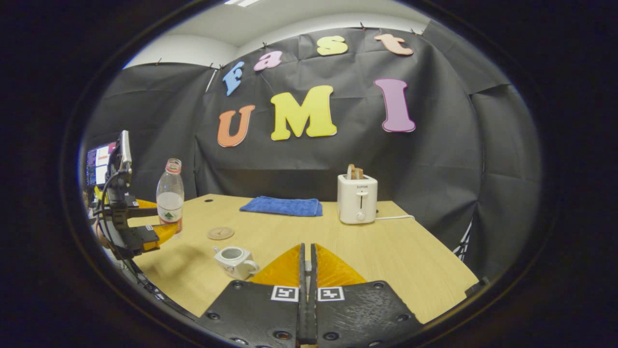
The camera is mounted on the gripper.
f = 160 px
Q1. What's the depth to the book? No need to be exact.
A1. Not found.

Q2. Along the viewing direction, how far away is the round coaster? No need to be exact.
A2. ~39 cm.

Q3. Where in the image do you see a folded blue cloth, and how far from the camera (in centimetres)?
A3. (x=282, y=206), 65 cm

